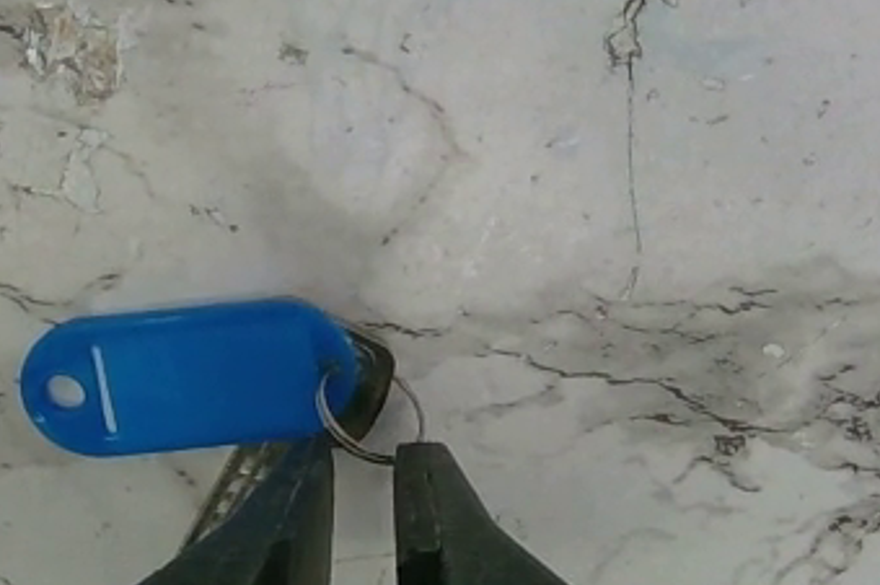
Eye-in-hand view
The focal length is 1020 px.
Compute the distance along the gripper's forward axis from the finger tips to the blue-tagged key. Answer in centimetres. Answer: 0.8 centimeters
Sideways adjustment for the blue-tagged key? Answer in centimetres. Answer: left 2.1 centimeters
